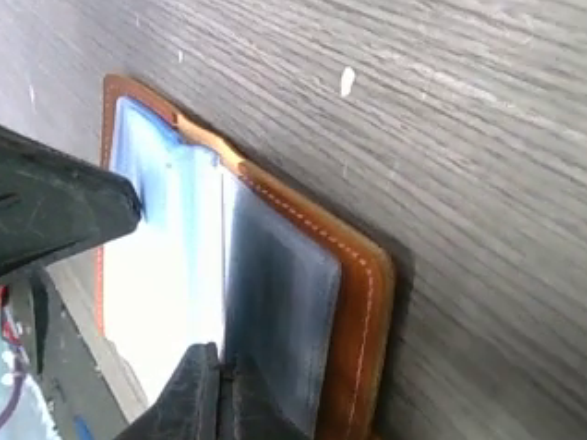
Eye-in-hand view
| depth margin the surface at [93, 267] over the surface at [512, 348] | 206 millimeters |
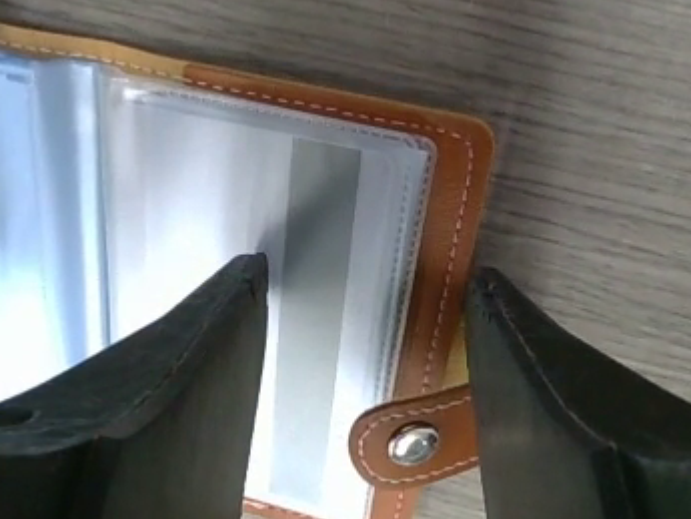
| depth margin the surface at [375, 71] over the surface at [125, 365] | 45 millimeters |
